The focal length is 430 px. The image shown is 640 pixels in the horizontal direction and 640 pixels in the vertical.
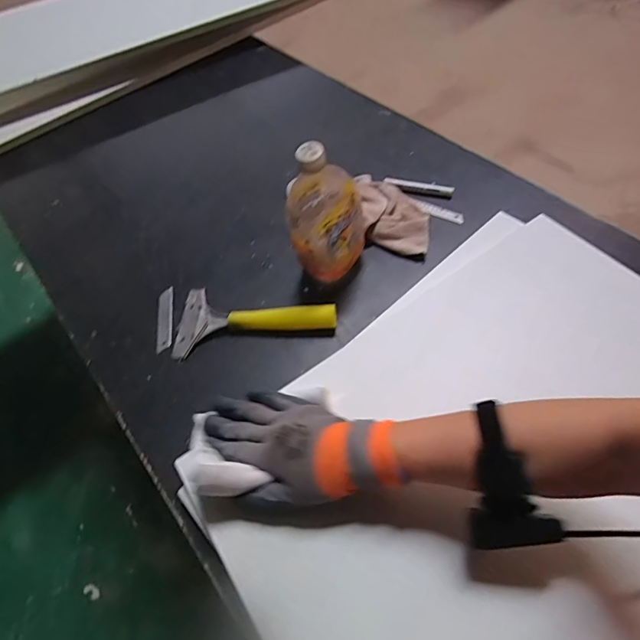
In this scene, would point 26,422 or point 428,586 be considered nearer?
point 428,586

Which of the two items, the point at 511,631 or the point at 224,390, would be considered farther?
the point at 224,390

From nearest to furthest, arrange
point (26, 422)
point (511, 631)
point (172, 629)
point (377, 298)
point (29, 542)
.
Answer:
point (511, 631) → point (377, 298) → point (172, 629) → point (29, 542) → point (26, 422)

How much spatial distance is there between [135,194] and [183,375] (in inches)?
16.10

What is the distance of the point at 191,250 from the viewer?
26.05 inches

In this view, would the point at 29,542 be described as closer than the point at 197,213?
No

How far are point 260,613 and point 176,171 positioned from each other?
0.72 m

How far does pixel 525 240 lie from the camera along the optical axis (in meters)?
0.57

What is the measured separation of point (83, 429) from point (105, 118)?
0.98 m

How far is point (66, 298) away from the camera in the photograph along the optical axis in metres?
0.65

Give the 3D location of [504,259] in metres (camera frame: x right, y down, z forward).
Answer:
(0.247, -0.081, 0.575)

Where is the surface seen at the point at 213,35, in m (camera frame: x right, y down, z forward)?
(-0.235, -0.625, 0.946)

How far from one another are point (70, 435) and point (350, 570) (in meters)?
1.35

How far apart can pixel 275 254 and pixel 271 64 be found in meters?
0.55

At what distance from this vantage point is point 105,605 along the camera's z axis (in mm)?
1107

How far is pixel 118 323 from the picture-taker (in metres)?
0.61

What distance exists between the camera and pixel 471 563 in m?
0.37

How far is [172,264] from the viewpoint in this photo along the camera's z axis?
2.152 ft

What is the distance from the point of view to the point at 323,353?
1.787ft

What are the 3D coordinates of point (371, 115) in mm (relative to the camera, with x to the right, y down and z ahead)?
(95, -374, 790)

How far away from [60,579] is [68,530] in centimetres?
12.6

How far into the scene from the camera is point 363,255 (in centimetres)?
64.0

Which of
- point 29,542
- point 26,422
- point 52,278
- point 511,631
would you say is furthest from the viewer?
point 26,422
